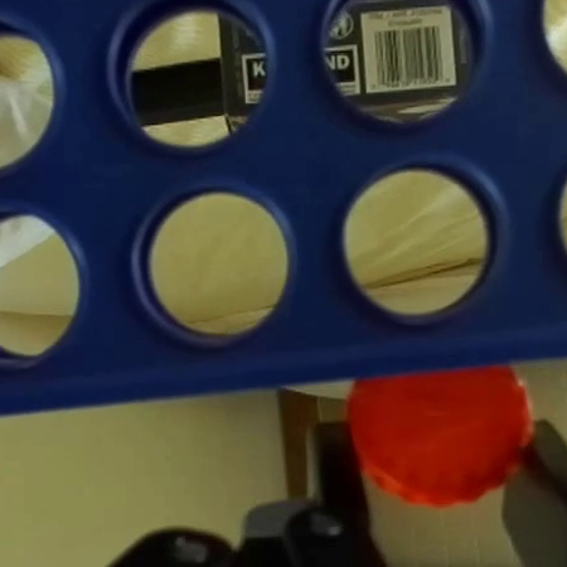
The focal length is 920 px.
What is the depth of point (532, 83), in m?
0.143
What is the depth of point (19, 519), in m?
1.592
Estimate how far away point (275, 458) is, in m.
2.142
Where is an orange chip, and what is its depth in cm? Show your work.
Location: (442, 426)
Endpoints: (355, 448), (532, 430)
Size in pixels = √((532 - 355)² + (448 - 430)²) = 178 px
Actual size ≈ 2.9 cm
Depth = focal length × actual size / size in pixels = 920 × 2.9 / 178 = 15.0 cm
